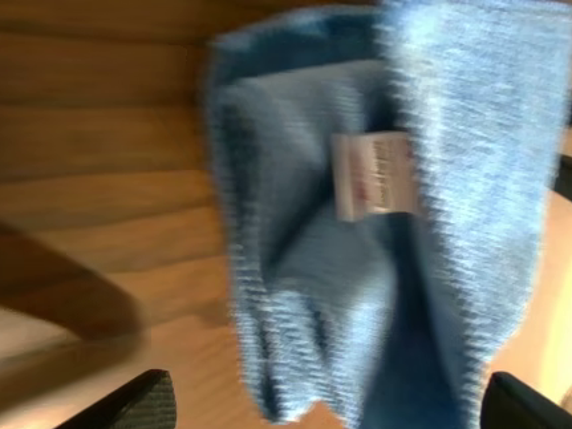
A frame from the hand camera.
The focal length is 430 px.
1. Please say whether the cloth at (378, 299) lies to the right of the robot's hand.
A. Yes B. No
A.
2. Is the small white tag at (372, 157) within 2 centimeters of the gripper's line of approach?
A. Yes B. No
B.
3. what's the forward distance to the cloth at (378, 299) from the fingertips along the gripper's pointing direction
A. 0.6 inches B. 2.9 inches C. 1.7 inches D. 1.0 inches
A.
